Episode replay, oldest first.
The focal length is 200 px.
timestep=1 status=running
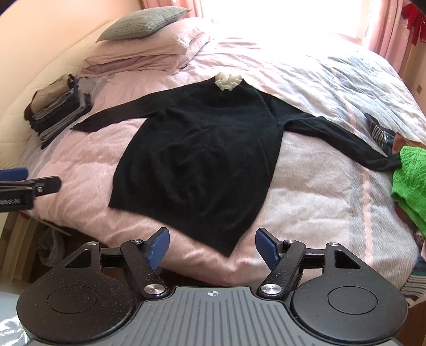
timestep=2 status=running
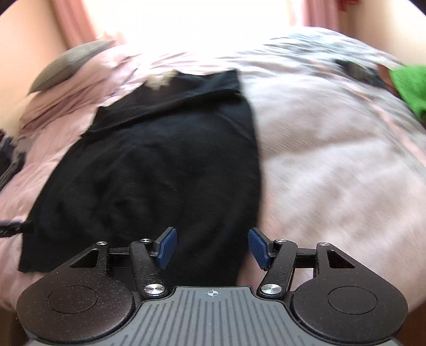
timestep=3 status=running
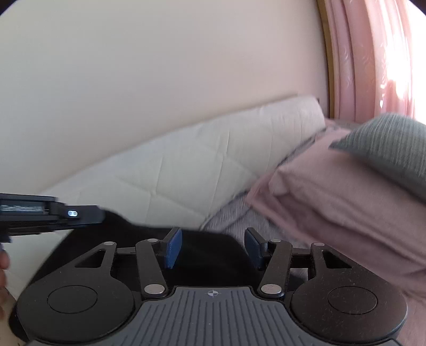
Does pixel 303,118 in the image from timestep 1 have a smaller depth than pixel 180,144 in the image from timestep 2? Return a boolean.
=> False
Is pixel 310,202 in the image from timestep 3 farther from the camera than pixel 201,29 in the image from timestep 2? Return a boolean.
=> False
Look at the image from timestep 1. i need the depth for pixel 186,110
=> Approx. 621 millimeters
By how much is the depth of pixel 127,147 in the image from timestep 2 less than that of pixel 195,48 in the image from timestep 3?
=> 219 millimeters
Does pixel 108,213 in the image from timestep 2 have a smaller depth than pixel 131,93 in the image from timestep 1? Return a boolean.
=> True
